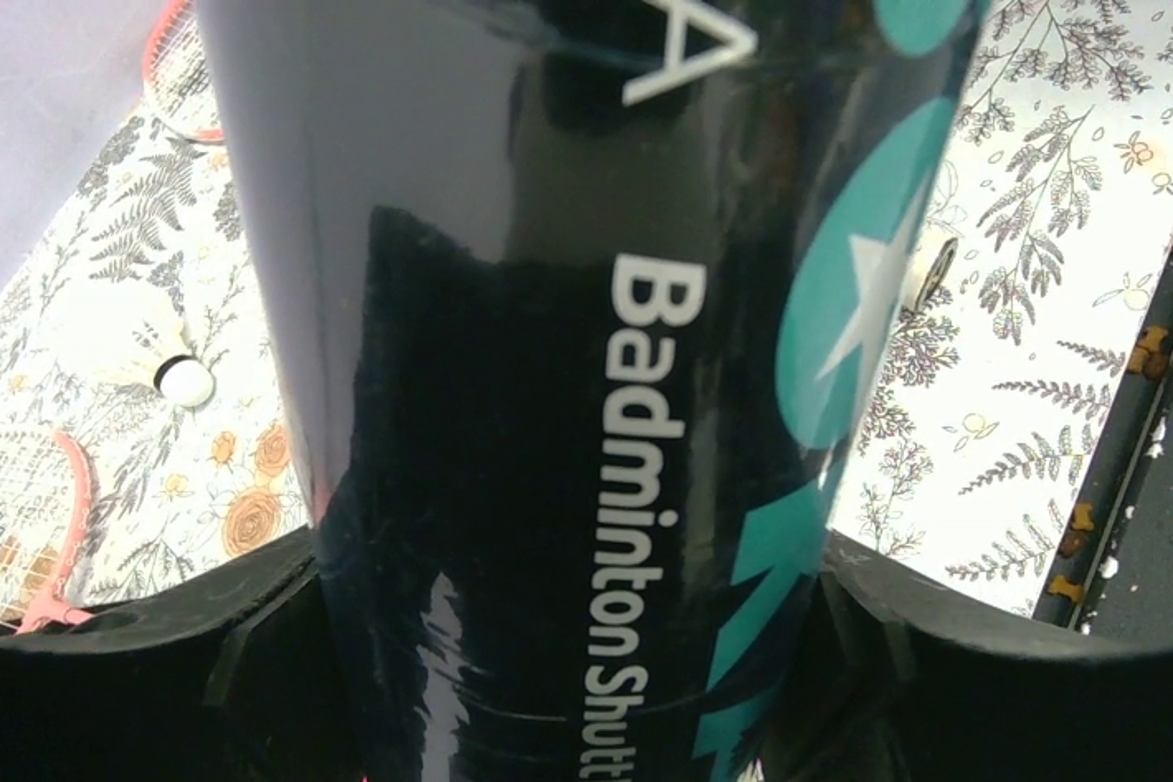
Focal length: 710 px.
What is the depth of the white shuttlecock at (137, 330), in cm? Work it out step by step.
Physical size ≈ 6.2 cm
Edges: (122, 385), (151, 285)
Apparent size = sqrt((151 - 122)^2 + (385 - 285)^2) = 104 px
Depth = focal length * physical size / apparent size = 710 * 6.2 / 104 = 42.3 cm
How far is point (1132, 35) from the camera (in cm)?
29.3
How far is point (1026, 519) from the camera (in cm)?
24.5
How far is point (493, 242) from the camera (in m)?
0.049
